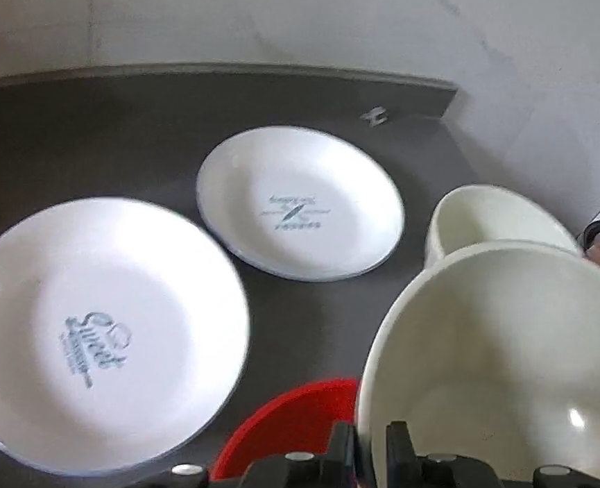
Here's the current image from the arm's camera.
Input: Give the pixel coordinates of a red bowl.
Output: (295, 431)
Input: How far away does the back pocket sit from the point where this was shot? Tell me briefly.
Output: No back pocket in view, so I can't say.
